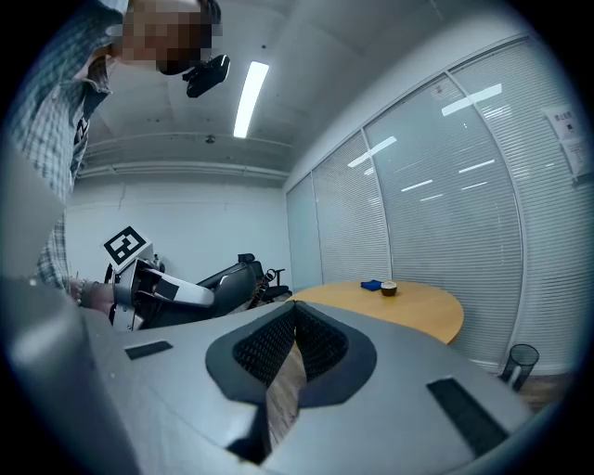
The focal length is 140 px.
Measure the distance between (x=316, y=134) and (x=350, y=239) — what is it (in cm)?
181.0

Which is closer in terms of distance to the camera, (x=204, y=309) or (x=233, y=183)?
(x=204, y=309)

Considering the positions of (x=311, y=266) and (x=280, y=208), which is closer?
(x=311, y=266)

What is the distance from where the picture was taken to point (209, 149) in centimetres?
242.4

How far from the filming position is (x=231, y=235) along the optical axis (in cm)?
271.0

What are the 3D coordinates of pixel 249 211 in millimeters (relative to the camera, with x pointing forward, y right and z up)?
(2905, -1028, 501)

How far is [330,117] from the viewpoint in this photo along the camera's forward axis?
1.706 metres

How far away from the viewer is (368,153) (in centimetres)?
129.0

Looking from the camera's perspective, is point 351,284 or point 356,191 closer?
point 351,284

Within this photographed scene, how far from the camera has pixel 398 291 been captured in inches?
29.18

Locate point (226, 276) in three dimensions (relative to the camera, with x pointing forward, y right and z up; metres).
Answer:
(0.198, -0.108, -0.066)

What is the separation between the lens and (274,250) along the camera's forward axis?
2.971 meters

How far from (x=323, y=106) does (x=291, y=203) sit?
6.269 ft

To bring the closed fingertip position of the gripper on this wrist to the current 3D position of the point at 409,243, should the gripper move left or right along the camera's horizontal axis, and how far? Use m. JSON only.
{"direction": "right", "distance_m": 0.954}

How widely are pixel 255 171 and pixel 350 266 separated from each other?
238.8 centimetres

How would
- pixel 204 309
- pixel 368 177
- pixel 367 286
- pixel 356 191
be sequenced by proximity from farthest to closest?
pixel 356 191
pixel 368 177
pixel 367 286
pixel 204 309

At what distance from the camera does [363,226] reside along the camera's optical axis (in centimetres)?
141.8

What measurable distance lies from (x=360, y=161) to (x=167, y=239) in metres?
3.503

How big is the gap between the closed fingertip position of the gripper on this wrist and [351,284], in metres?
1.154

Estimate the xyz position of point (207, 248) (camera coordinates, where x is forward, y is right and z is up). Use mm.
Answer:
(2496, -1775, -276)

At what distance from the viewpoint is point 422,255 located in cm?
88.8

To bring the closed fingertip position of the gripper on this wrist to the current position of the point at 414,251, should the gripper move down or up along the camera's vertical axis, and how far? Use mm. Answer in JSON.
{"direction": "down", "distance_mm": 92}

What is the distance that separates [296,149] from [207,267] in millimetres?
2964

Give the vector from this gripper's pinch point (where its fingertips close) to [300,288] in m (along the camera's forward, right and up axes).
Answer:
(2.566, 0.072, -1.017)

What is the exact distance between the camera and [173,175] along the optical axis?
7.692ft

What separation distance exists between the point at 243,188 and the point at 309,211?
1.650 metres

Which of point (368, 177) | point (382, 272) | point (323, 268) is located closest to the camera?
point (382, 272)
